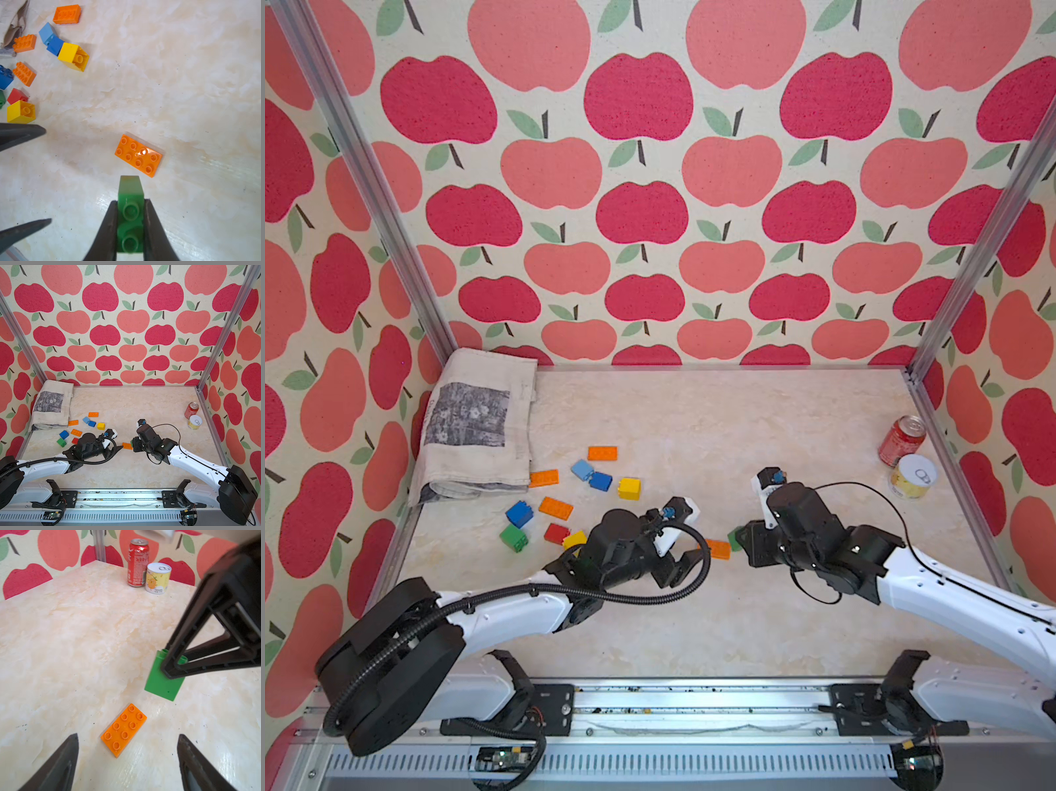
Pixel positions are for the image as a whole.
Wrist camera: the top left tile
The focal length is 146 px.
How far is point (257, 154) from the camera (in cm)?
16.5
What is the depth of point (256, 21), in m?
0.19
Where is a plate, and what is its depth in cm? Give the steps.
Position in the image: (138, 155)
Edges: (118, 145), (157, 166)
Size in pixels = sqrt((157 - 118)^2 + (166 - 145)^2) = 44 px
Actual size ≈ 6.3 cm
Distance from the camera = focal length * actual size / size in pixels = 146 * 6.3 / 44 = 20.9 cm
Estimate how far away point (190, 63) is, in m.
0.21
